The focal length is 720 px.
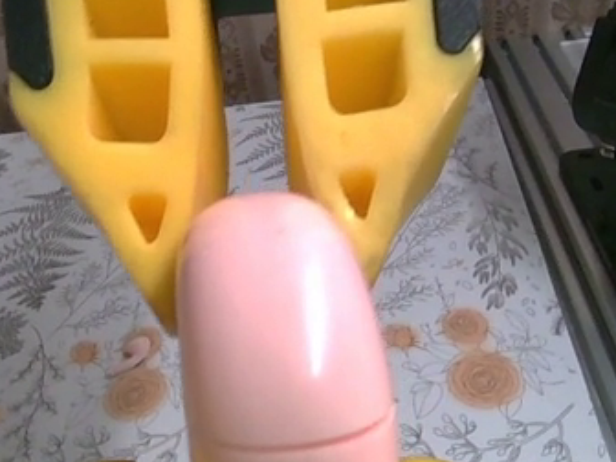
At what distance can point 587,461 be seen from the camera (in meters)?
0.356

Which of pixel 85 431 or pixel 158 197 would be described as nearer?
pixel 158 197

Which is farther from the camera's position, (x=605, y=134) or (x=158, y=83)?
(x=605, y=134)

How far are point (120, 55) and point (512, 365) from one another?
1.177 ft

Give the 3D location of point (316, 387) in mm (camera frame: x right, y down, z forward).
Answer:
(1, 15, 69)

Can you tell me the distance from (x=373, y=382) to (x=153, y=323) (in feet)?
1.365

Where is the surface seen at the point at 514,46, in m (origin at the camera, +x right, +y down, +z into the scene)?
(0.197, -0.177, 0.701)

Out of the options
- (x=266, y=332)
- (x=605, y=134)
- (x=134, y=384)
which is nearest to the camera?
(x=266, y=332)

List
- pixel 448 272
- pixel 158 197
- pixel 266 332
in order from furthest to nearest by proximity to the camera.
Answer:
pixel 448 272 > pixel 158 197 > pixel 266 332

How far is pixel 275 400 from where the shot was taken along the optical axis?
69 mm

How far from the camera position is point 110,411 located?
1.369 feet

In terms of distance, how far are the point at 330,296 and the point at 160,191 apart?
2.9cm

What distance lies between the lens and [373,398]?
0.072m

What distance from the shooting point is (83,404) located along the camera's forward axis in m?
0.424

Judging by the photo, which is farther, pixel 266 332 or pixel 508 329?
pixel 508 329

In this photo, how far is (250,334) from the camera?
2.76 inches

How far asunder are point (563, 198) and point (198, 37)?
0.464 m

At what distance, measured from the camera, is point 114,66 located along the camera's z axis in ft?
0.297

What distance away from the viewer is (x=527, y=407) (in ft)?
1.260

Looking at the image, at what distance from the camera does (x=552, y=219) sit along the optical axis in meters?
0.504

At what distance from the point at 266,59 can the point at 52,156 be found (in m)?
0.654

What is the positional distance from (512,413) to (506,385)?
0.018 meters

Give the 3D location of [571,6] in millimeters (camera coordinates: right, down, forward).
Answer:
(247, -212, 690)
